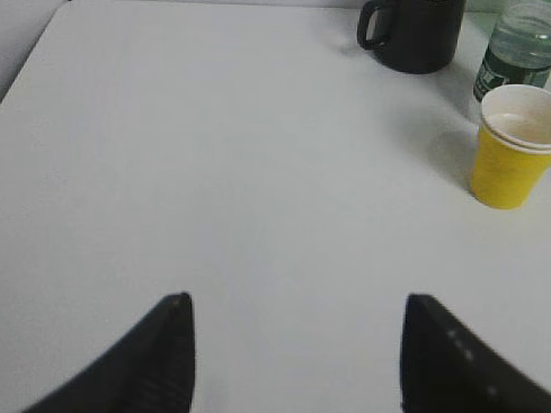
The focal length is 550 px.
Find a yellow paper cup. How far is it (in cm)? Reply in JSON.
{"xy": [521, 147], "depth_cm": 40.8}
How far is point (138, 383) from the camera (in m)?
0.085
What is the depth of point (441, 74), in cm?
59.5
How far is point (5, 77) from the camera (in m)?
0.601
